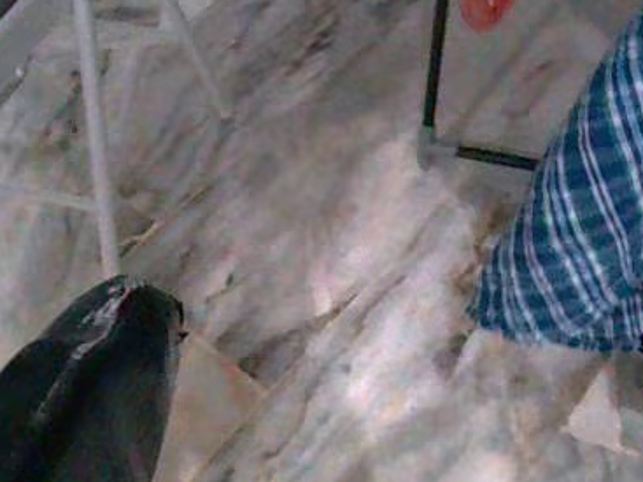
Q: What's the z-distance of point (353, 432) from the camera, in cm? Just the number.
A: 80.4
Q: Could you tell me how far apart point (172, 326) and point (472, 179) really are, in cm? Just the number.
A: 92.5
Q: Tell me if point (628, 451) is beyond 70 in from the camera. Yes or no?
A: no
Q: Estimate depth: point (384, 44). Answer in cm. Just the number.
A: 116.1
